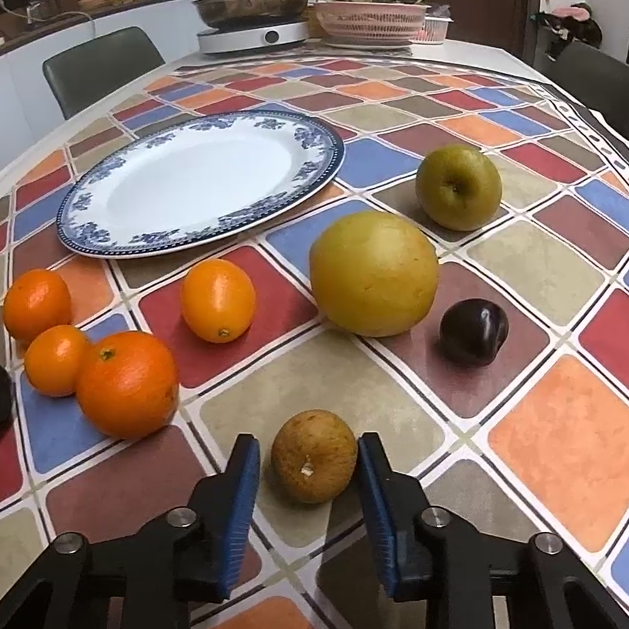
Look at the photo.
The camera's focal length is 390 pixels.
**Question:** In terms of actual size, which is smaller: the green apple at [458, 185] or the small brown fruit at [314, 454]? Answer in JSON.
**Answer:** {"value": "small brown fruit"}

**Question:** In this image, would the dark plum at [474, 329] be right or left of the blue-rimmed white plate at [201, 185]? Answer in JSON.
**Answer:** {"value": "right"}

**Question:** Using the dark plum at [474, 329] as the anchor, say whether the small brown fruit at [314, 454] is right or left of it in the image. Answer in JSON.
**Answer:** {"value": "left"}

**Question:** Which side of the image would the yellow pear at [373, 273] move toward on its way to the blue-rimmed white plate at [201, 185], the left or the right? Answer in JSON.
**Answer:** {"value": "left"}

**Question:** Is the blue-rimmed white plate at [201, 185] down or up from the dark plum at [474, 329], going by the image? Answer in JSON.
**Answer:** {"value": "up"}

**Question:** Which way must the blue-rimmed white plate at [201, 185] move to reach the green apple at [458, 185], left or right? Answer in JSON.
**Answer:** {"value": "right"}

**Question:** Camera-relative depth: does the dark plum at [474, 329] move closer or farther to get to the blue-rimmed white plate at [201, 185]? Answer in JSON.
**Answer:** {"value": "farther"}

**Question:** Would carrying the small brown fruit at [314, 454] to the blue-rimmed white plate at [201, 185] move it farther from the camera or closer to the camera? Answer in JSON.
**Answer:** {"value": "farther"}

